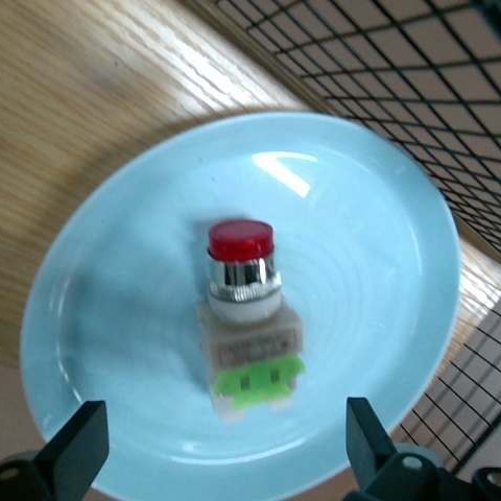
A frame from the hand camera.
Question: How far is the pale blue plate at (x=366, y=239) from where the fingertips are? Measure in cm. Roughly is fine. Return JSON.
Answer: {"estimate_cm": 9}

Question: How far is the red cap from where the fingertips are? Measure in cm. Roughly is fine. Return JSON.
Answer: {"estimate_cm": 7}

